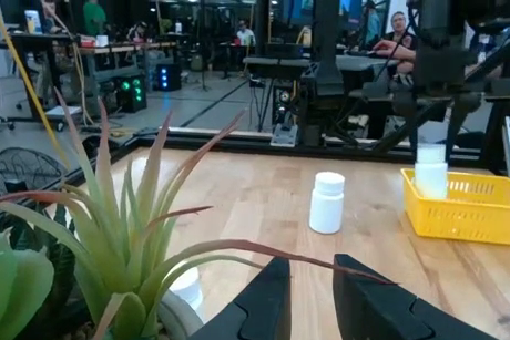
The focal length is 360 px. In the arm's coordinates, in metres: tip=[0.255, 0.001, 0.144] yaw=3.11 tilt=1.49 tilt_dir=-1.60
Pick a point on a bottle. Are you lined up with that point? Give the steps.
Bottle: at (430, 175)
Where the gripper would land if lowered vertically: below the image
Gap right in the image ≈ 0.199 m
Gap up in the image ≈ 0.358 m
Image right, in the arm's axes = (cos(yaw), sin(yaw)) = (cos(3.11), sin(3.11)) = (-1.000, 0.032)
Image up, in the arm's axes = (-sin(yaw), cos(yaw)) = (-0.032, -1.000)
Move = gap right · image right + gap up · image up = 0.199 · (-1.000, 0.032) + 0.358 · (-0.032, -1.000) = (-0.210, -0.352) m
Goal = tip + move = (0.255, 0.001) + (-0.210, -0.352) = (0.045, -0.351) m
Distance to move = √((-0.210)² + (-0.352)²) = 0.410 m
Lined up (within 0.02 m)? 0.410 ≥ 0.02, so no
